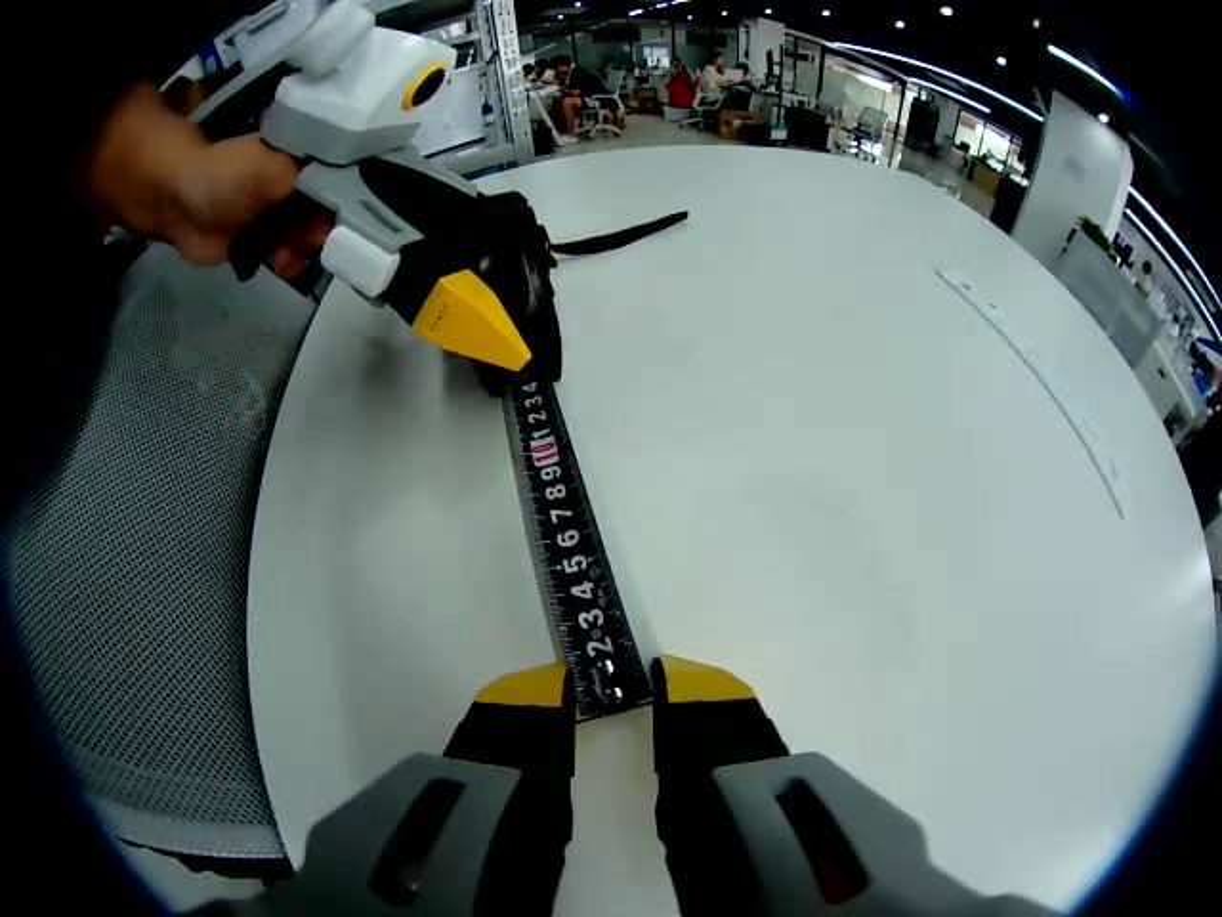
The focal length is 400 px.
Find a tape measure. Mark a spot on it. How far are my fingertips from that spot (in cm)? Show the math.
Where the fingertips would meet: pixel (630, 657), depth ≈ 12.5 cm
Tape measure: pixel (592, 631), depth ≈ 11.7 cm
Ahead = object depth - fingertip depth = 11.7 - 12.5 = -0.8 cm
Right of the fingertips ≈ -1.2 cm
Down from the fingertips ≈ -1.3 cm
Total distance = √(ahead² + right² + down²) = √((-0.8)² + (-1.2)² + (-1.3)²) = 1.9 cm
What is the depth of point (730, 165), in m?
0.413
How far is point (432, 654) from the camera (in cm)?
13.0
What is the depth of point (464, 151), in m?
0.730
